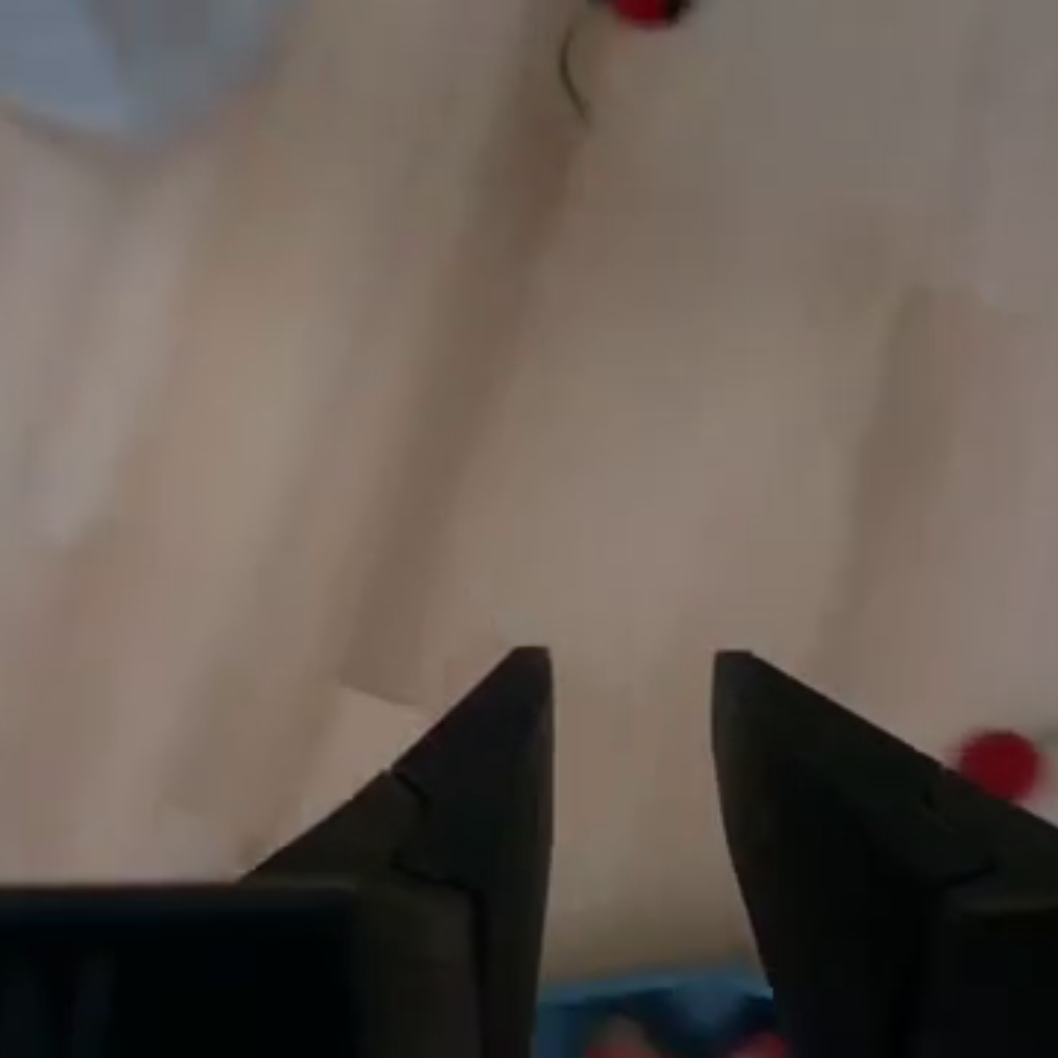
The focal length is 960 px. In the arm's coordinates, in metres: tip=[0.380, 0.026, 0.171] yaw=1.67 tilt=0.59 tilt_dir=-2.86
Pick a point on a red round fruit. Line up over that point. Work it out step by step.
Red round fruit: at (997, 759)
Going straight down, the gripper lands at: (653, 736)
Gap right in the picture: about 0.096 m
Gap up in the picture: about -0.007 m
Picture right, in the arm's axes = (cos(yaw), sin(yaw)) = (cos(1.67), sin(1.67)) = (-0.099, 0.995)
Picture up, in the arm's axes = (-sin(yaw), cos(yaw)) = (-0.995, -0.099)
Move = gap right * picture right + gap up * picture up = 0.096 * (-0.099, 0.995) + (-0.007) * (-0.995, -0.099) = (-0.003, 0.096) m
Target = tip + move = (0.380, 0.026) + (-0.003, 0.096) = (0.377, 0.122) m
Length of the move = sqrt((-0.003)^2 + 0.096^2) = 0.096 m
Lined up to begin with (within 0.02 m)? 0.096 >= 0.02, so no
